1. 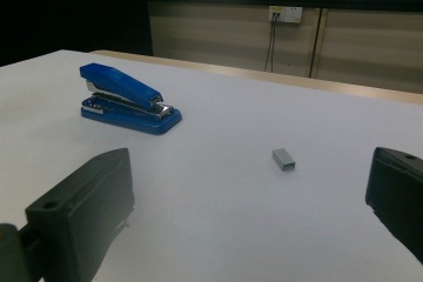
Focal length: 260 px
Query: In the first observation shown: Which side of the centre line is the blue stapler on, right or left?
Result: Left
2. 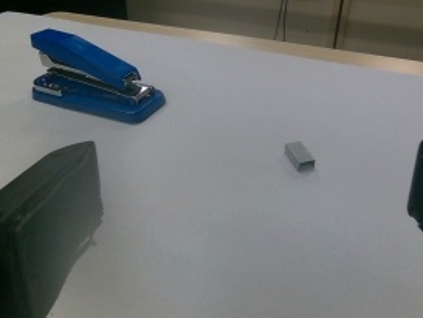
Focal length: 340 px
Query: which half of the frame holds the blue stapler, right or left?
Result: Left
